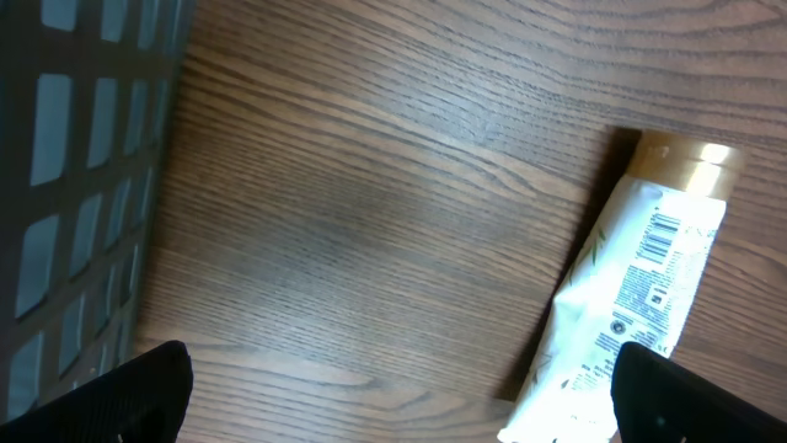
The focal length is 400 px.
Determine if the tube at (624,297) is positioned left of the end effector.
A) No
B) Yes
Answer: A
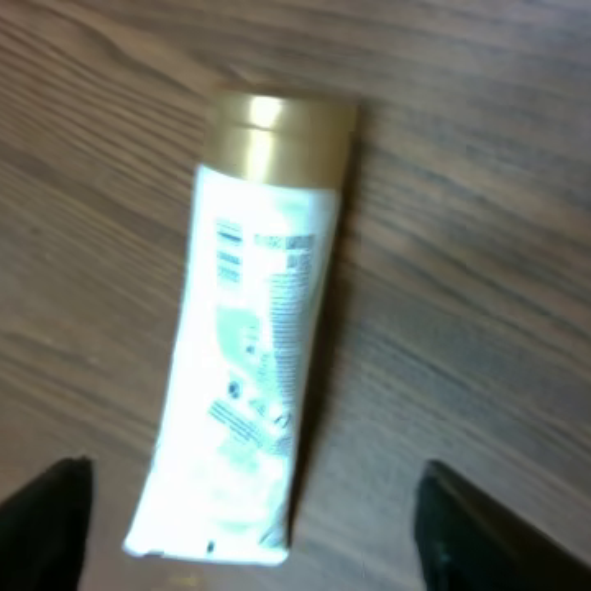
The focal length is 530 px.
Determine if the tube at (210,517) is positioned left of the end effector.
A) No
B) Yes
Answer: B
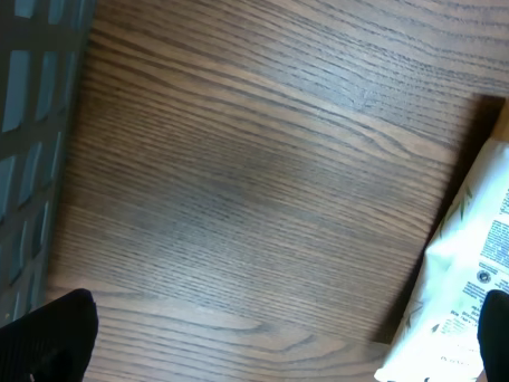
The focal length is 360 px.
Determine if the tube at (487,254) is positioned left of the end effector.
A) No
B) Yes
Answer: A
